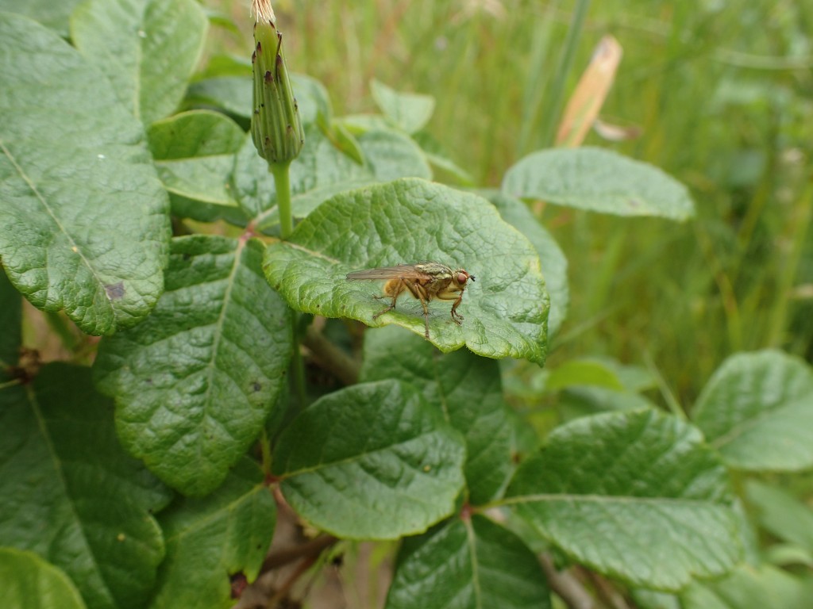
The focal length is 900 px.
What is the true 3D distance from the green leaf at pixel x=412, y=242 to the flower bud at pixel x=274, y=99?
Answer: Looks like 1.7 centimetres.
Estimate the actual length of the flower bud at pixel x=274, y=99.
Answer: Looks like 1.2 centimetres.
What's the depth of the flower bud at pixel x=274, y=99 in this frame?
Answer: 7.6 centimetres or so.
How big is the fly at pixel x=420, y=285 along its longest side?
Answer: close to 1.1 centimetres
